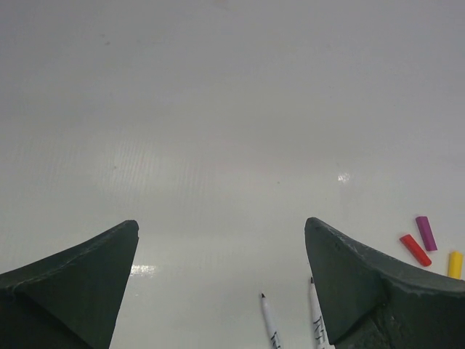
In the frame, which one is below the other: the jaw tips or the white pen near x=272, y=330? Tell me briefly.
The white pen near x=272, y=330 appears below the jaw tips in the frame.
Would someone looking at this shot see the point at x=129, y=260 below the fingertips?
Yes.
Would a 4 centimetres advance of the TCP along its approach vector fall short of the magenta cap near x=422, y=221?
yes
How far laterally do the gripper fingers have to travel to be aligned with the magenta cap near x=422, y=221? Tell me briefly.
23.6 centimetres to the right, roughly.
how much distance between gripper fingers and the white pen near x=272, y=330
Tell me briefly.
Approximately 19.6 centimetres.
